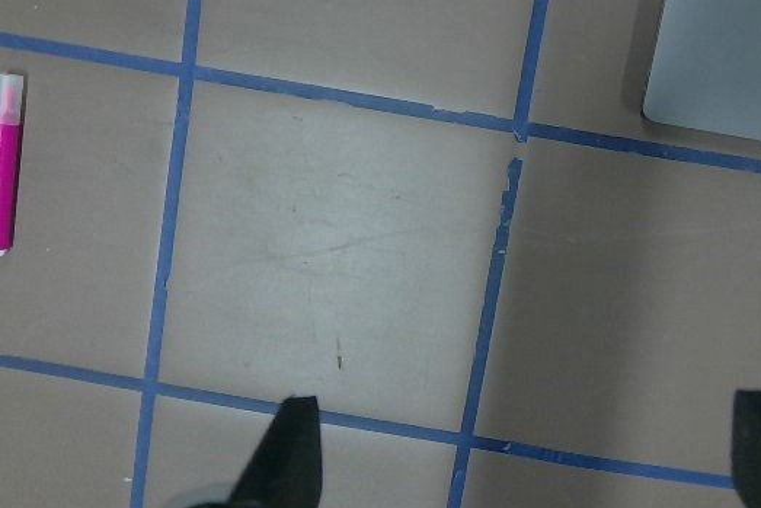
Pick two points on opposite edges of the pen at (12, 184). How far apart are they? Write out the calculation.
Actual size ≈ 12.7 cm
Edges: (12, 73), (12, 246)
Size in the image = 246 − 73 = 173 px
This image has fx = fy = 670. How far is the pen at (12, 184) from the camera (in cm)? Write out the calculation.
Depth = focal length × actual size ÷ size in the image = 670 × 12.7 ÷ 173 = 49.2 cm
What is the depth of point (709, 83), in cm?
46.4
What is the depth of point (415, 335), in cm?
50.0
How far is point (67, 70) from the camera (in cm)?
48.2
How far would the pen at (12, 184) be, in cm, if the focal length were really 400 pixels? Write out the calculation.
Depth = focal length × actual size ÷ size in the image = 400 × 12.7 ÷ 173 = 29.4 cm
